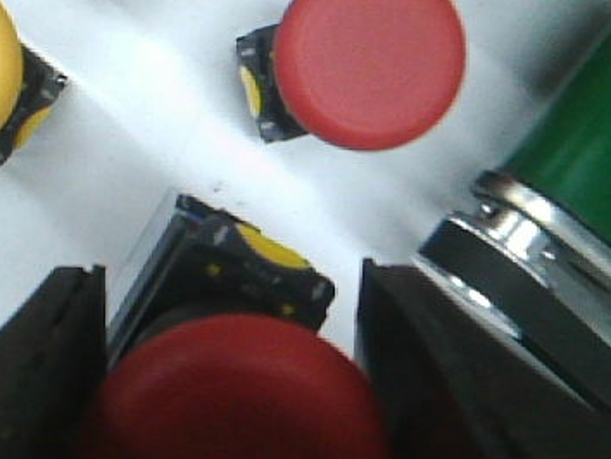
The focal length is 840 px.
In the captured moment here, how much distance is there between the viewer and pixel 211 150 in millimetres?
236

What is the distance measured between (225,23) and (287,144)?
0.039 meters

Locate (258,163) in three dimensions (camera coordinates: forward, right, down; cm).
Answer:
(23.9, -1.3, -1.9)

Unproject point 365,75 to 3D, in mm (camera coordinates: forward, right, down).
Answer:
(165, 12, -30)

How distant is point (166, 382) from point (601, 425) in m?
0.046

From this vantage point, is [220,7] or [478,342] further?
[220,7]

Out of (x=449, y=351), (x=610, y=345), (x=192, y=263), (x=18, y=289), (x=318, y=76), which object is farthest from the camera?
(x=18, y=289)

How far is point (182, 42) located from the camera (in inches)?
9.08

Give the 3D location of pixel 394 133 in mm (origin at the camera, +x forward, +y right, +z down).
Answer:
(168, 17, -19)

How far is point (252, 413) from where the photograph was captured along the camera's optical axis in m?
0.101

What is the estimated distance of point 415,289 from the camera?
0.391ft

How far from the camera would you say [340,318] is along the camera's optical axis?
24.9 centimetres

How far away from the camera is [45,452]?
93 mm

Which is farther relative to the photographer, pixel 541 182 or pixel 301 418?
pixel 541 182

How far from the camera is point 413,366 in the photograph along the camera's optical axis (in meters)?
0.106

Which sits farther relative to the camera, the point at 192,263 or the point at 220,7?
the point at 220,7

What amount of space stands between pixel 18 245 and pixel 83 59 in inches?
2.15

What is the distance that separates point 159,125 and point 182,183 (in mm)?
18

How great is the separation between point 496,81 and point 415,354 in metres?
0.159

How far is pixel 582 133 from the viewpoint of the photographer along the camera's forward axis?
0.596 ft

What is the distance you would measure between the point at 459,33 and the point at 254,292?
6.8 centimetres

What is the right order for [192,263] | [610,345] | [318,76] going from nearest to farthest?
1. [192,263]
2. [318,76]
3. [610,345]

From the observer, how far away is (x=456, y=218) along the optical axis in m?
0.187
